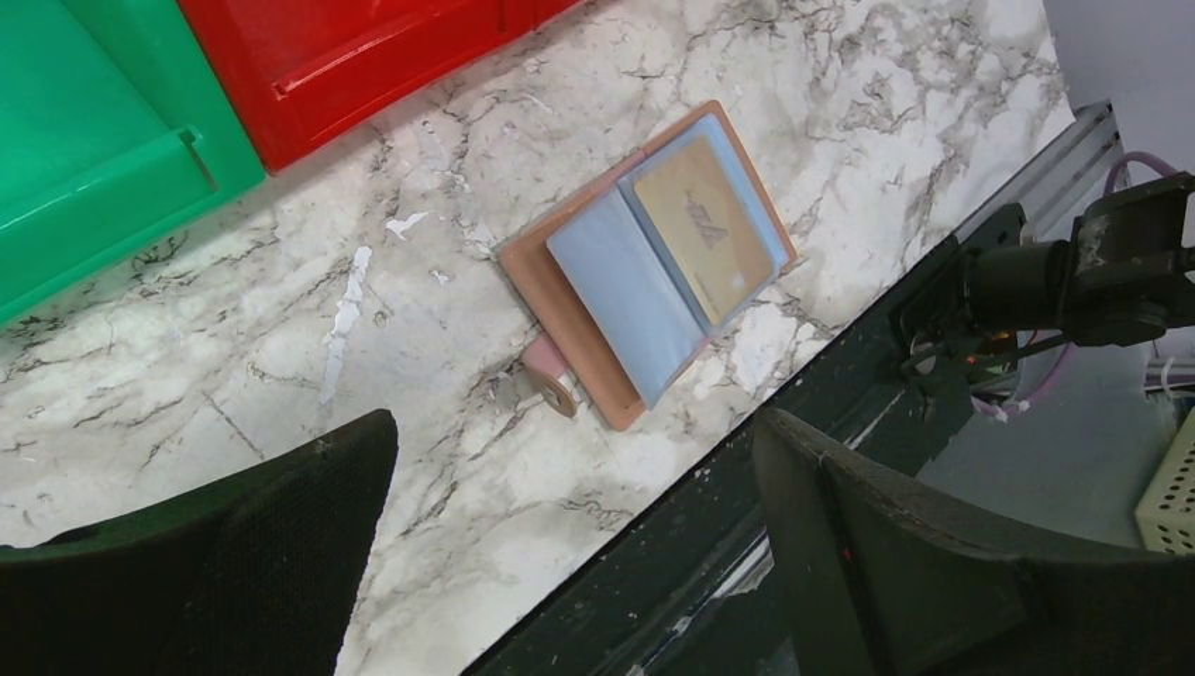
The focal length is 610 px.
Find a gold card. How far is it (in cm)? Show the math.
Position in the image: (686, 193)
Edge pixels: (668, 160), (746, 297)
Size in the image = √((746 - 668)² + (297 - 160)²) = 158 px
True size ≈ 8.4 cm
Depth = focal length × true size / size in the image = 610 × 8.4 / 158 = 32.4 cm
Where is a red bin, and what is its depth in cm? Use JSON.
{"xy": [317, 59], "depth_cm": 19.2}
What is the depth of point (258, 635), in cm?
8.8
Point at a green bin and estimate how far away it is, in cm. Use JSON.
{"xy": [85, 175], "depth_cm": 16.3}
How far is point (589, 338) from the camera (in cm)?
28.6
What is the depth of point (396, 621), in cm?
24.7
